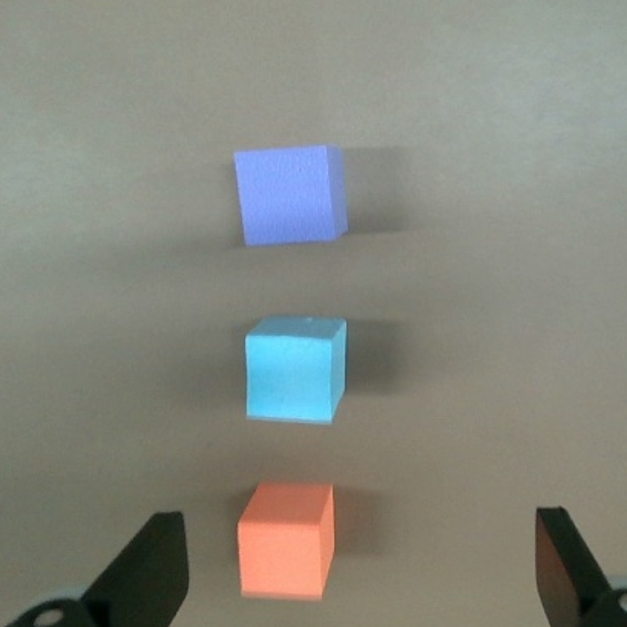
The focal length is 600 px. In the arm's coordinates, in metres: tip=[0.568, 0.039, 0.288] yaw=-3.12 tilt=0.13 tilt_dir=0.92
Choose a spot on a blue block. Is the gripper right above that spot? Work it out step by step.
Blue block: pixel (296, 353)
Where the gripper would land: (413, 298)
Offset right in the image ≈ -0.076 m
Offset up in the image ≈ -0.024 m
Image right, in the arm's axes = (cos(yaw), sin(yaw)) = (cos(-3.12), sin(-3.12)) = (-1.000, -0.022)
Image up, in the arm's axes = (-sin(yaw), cos(yaw)) = (0.022, -1.000)
Move = offset right × image right + offset up × image up = -0.076 × (-1.000, -0.022) + (-0.024) × (0.022, -1.000) = (0.075, 0.026) m
Goal = tip + move = (0.568, 0.039) + (0.075, 0.026) = (0.643, 0.065) m
Distance to move = √(0.075² + 0.026²) = 0.079 m
Lined up (within 0.02 m)? 0.079 ≥ 0.02, so no
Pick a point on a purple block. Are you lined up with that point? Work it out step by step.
Purple block: pixel (290, 186)
Where the gripper would land: (413, 298)
Offset right in the image ≈ -0.073 m
Offset up in the image ≈ 0.086 m
Image right, in the arm's axes = (cos(yaw), sin(yaw)) = (cos(-3.12), sin(-3.12)) = (-1.000, -0.022)
Image up, in the arm's axes = (-sin(yaw), cos(yaw)) = (0.022, -1.000)
Move = offset right × image right + offset up × image up = -0.073 × (-1.000, -0.022) + 0.086 × (0.022, -1.000) = (0.075, -0.084) m
Goal = tip + move = (0.568, 0.039) + (0.075, -0.084) = (0.643, -0.045) m
Distance to move = √(0.075² + (-0.084)²) = 0.113 m
Lined up (within 0.02 m)? 0.113 ≥ 0.02, so no
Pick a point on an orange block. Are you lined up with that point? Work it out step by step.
Orange block: pixel (285, 529)
Where the gripper would land: (413, 298)
Offset right in the image ≈ -0.093 m
Offset up in the image ≈ -0.162 m
Image right, in the arm's axes = (cos(yaw), sin(yaw)) = (cos(-3.12), sin(-3.12)) = (-1.000, -0.022)
Image up, in the arm's axes = (-sin(yaw), cos(yaw)) = (0.022, -1.000)
Move = offset right × image right + offset up × image up = -0.093 × (-1.000, -0.022) + (-0.162) × (0.022, -1.000) = (0.089, 0.164) m
Goal = tip + move = (0.568, 0.039) + (0.089, 0.164) = (0.657, 0.203) m
Distance to move = √(0.089² + 0.164²) = 0.187 m
Lined up (within 0.02 m)? 0.187 ≥ 0.02, so no
